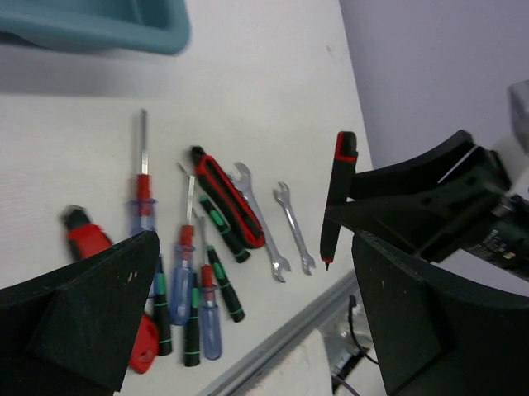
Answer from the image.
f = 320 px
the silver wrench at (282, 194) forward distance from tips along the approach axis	9.5 in
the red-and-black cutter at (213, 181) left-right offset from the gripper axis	left 2.2 in
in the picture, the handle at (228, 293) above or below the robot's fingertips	below
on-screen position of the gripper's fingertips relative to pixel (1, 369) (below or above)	above
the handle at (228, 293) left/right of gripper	left
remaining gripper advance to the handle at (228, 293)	3.0 in
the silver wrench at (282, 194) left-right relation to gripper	right
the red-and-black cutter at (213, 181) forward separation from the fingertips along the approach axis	7.0 in
